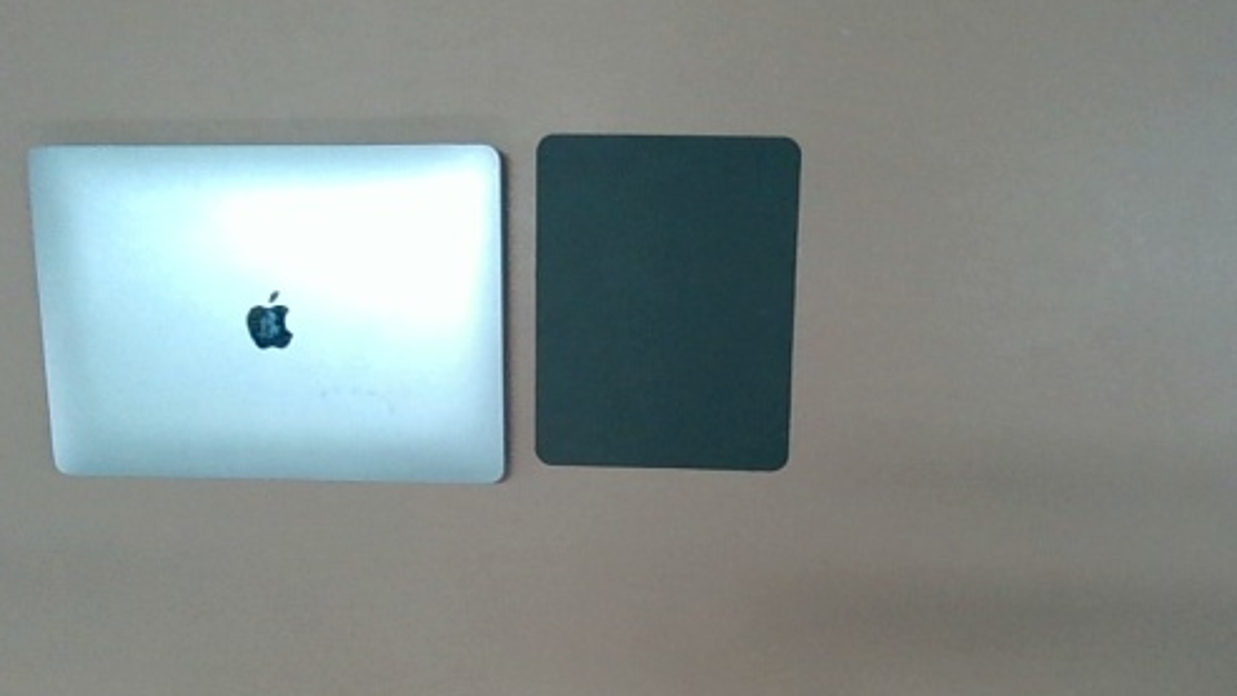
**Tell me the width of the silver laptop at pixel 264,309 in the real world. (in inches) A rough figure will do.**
Close to 8 in.

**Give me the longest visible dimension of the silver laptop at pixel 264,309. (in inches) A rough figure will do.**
12 in or so.

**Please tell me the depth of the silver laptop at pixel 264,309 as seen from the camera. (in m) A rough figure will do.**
The silver laptop at pixel 264,309 sits about 0.62 m away.

